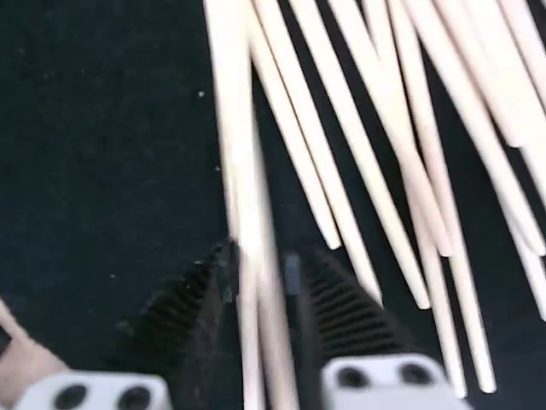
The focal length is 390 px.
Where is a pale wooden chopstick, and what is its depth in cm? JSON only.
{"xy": [262, 57], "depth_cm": 10.9}
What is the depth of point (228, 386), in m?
0.15
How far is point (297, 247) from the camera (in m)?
0.13
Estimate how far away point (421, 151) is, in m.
0.13
